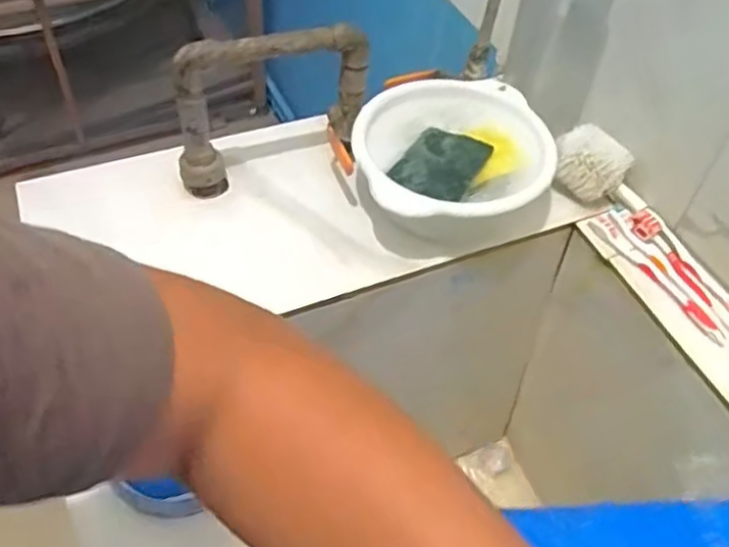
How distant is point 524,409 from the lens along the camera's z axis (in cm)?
97.1

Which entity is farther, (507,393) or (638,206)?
(507,393)

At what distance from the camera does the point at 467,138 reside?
713 millimetres

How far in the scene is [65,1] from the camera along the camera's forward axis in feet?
5.260

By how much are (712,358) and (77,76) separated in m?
1.786

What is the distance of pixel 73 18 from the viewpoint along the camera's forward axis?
1.653m

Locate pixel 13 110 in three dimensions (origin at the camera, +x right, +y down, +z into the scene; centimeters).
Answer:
(-93.7, -43.6, 183.6)

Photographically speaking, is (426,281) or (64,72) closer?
(426,281)

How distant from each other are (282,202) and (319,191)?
0.138ft

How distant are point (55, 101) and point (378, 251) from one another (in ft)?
4.943

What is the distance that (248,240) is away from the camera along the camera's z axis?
701mm

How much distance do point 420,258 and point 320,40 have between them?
0.233 m

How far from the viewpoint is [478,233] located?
0.704 m

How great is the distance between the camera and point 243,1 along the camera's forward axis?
1735mm

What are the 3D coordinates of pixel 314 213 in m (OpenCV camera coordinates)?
(-0.053, -0.064, 0.725)

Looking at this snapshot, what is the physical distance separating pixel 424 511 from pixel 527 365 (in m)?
0.658

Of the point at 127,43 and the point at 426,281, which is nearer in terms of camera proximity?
the point at 426,281

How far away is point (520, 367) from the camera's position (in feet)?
2.996

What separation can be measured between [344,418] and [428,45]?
1408 millimetres

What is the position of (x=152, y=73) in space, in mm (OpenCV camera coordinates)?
(-613, -577, 1973)

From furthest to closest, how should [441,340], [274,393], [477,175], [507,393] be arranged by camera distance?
1. [507,393]
2. [441,340]
3. [477,175]
4. [274,393]

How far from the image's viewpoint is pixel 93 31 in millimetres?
1719

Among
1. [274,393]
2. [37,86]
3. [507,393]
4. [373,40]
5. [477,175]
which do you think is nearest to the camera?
[274,393]
